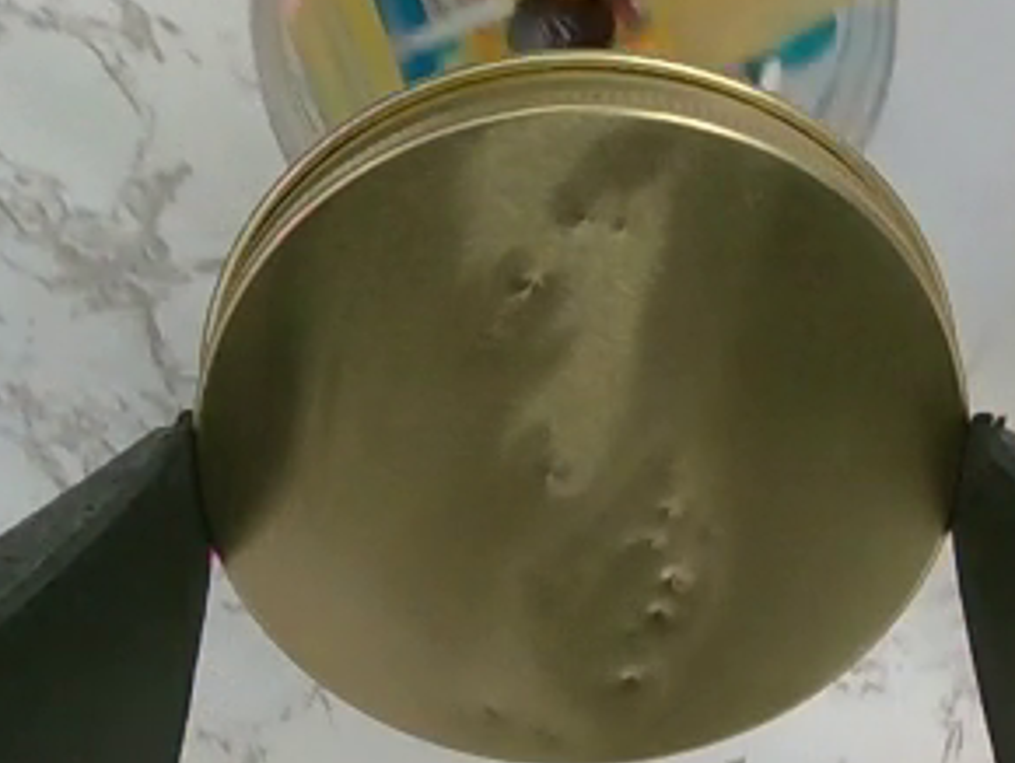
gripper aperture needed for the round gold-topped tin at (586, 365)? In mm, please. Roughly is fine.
79 mm
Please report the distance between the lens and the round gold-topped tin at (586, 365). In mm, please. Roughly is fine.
138 mm
